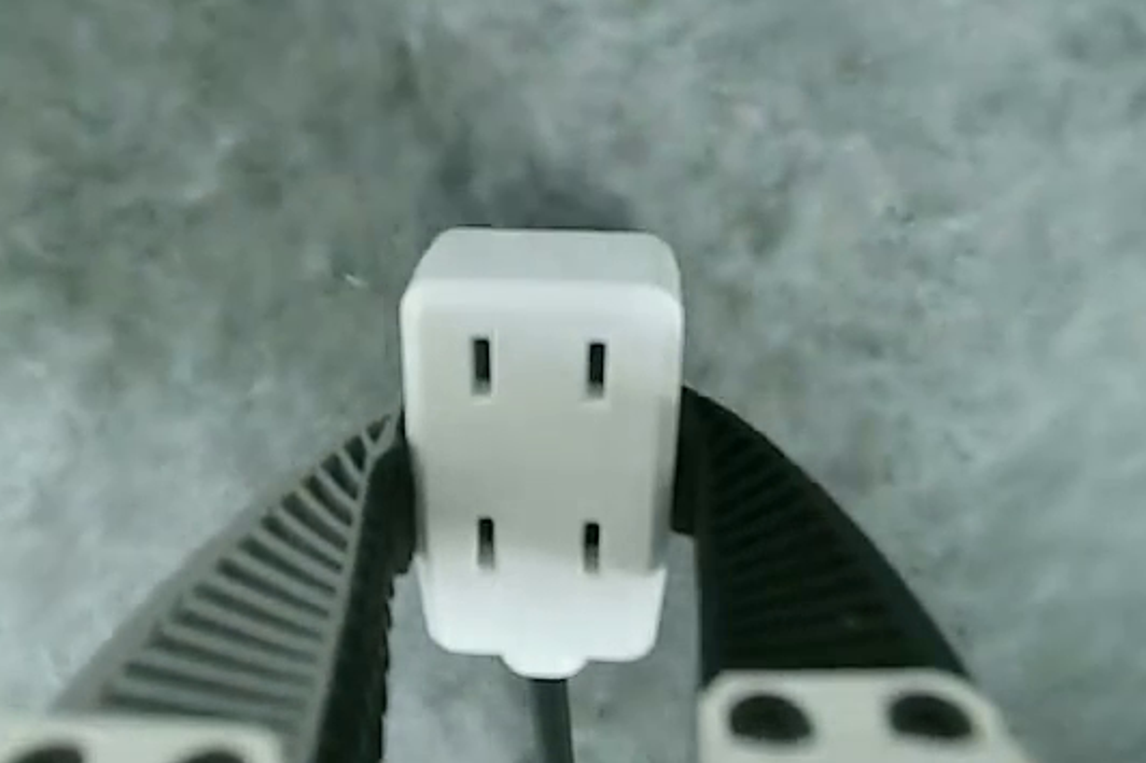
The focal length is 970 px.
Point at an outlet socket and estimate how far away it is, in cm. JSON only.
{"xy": [541, 326], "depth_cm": 10.2}
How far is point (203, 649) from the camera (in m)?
0.083
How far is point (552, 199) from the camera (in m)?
0.131
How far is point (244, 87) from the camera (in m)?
0.128
